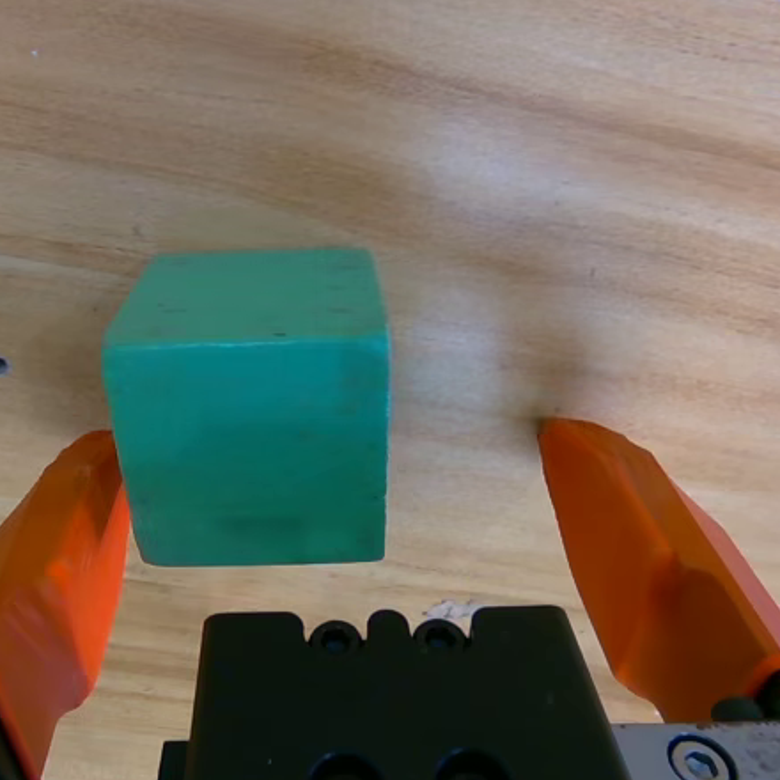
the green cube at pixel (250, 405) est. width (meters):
0.039
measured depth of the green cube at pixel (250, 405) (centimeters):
9.9
